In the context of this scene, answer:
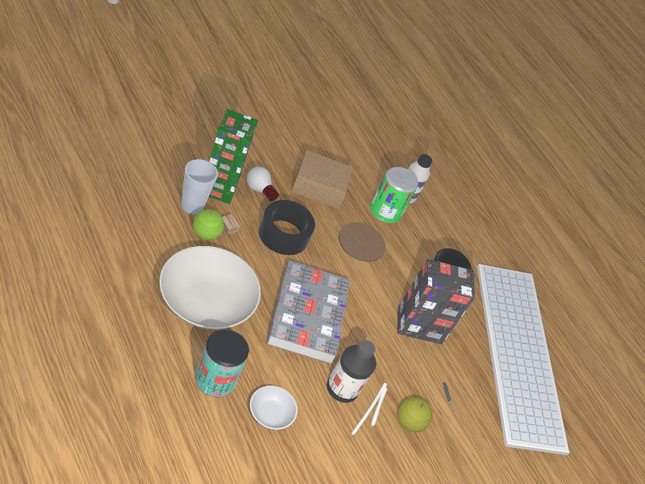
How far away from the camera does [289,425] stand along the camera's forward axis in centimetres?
151.3

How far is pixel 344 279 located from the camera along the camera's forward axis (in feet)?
5.746

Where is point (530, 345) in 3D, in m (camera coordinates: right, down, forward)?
(0.430, 0.214, 1.802)

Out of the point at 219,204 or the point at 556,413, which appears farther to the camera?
the point at 219,204

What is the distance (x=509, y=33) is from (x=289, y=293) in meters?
1.308

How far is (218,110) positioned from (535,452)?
39.81 inches

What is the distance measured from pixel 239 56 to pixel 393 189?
0.575 metres

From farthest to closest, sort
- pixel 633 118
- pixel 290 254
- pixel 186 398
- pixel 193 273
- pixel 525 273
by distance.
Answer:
1. pixel 633 118
2. pixel 525 273
3. pixel 290 254
4. pixel 193 273
5. pixel 186 398

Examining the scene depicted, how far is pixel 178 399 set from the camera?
1.508 m

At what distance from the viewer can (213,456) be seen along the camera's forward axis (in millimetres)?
1461

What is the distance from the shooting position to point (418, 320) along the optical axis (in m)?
1.704

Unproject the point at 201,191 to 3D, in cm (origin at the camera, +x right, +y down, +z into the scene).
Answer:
(-23.9, -9.9, 172.5)

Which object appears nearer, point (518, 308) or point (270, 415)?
point (270, 415)

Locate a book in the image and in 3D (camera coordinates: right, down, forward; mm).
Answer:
(309, 312), at (-25, 135, 1672)

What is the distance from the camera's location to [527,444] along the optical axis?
164.5cm

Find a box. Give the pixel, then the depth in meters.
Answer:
(435, 302), 1.657 meters

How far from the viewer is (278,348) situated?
1.636 meters

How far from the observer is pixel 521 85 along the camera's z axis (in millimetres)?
2431

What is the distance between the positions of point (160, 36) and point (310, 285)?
79.3cm
